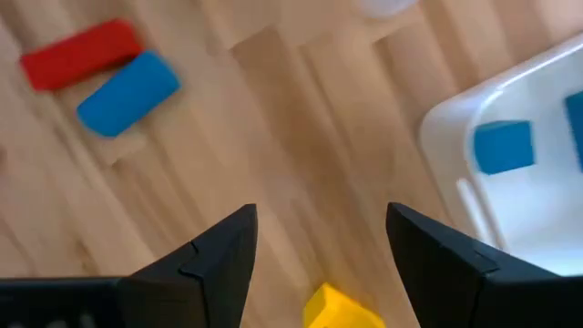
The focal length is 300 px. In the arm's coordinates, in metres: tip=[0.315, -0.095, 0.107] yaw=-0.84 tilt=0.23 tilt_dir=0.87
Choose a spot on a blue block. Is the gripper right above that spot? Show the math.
Blue block: pixel (144, 83)
Going straight down, the gripper lands at: (314, 170)
Offset right in the image: about -0.112 m
Offset up in the image: about 0.060 m
Image right, in the arm's axes = (cos(yaw), sin(yaw)) = (cos(-0.84), sin(-0.84)) = (0.667, -0.745)
Image up, in the arm's axes = (-sin(yaw), cos(yaw)) = (0.745, 0.667)
Move = offset right * image right + offset up * image up = -0.112 * (0.667, -0.745) + 0.060 * (0.745, 0.667) = (-0.030, 0.123) m
Target = tip + move = (0.315, -0.095) + (-0.030, 0.123) = (0.285, 0.028) m
Length of the move = sqrt((-0.030)^2 + 0.123^2) = 0.127 m
Lined up (within 0.02 m)? 0.127 >= 0.02, so no
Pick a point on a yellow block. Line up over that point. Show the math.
Yellow block: pixel (332, 311)
Going straight down, the gripper lands at: (314, 170)
Offset right in the image: about 0.015 m
Offset up in the image: about -0.102 m
Image right, in the arm's axes = (cos(yaw), sin(yaw)) = (cos(-0.84), sin(-0.84)) = (0.667, -0.745)
Image up, in the arm's axes = (-sin(yaw), cos(yaw)) = (0.745, 0.667)
Move = offset right * image right + offset up * image up = 0.015 * (0.667, -0.745) + (-0.102) * (0.745, 0.667) = (-0.066, -0.079) m
Target = tip + move = (0.315, -0.095) + (-0.066, -0.079) = (0.249, -0.174) m
Length of the move = sqrt((-0.066)^2 + (-0.079)^2) = 0.103 m
Lined up already (within 0.02 m)? 0.103 >= 0.02, so no
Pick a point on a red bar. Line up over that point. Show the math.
Red bar: pixel (106, 46)
Going straight down, the gripper lands at: (314, 170)
Offset right in the image: about -0.143 m
Offset up in the image: about 0.086 m
Image right, in the arm's axes = (cos(yaw), sin(yaw)) = (cos(-0.84), sin(-0.84)) = (0.667, -0.745)
Image up, in the arm's axes = (-sin(yaw), cos(yaw)) = (0.745, 0.667)
Move = offset right * image right + offset up * image up = -0.143 * (0.667, -0.745) + 0.086 * (0.745, 0.667) = (-0.031, 0.164) m
Target = tip + move = (0.315, -0.095) + (-0.031, 0.164) = (0.284, 0.069) m
Length of the move = sqrt((-0.031)^2 + 0.164^2) = 0.167 m
Lined up already (within 0.02 m)? 0.167 >= 0.02, so no
